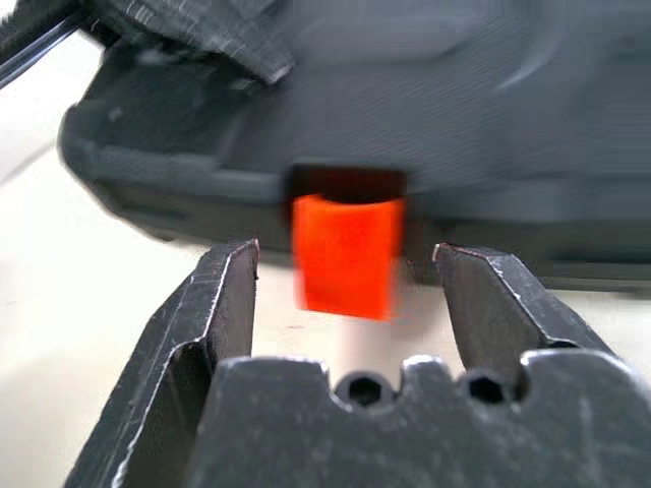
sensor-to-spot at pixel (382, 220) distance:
11 centimeters
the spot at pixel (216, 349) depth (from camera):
7 centimeters
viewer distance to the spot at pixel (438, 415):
6 centimeters
